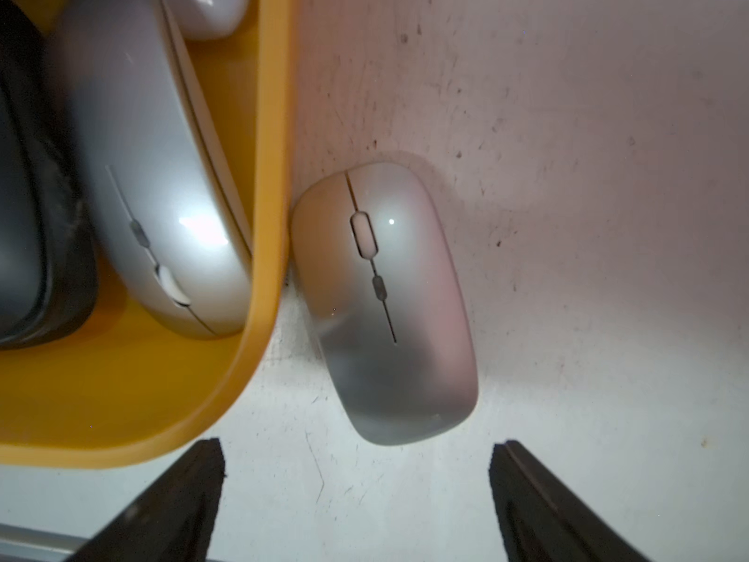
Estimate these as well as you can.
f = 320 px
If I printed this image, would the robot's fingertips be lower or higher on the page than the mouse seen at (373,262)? lower
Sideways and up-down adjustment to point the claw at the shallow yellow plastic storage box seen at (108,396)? left: 7.9cm, up: 1.5cm
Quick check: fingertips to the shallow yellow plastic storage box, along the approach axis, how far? 0.8cm
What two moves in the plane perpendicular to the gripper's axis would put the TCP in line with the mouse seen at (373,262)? right: 0.2cm, up: 4.3cm
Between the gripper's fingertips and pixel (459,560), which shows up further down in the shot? pixel (459,560)
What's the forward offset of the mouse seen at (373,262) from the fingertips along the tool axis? 4.1cm
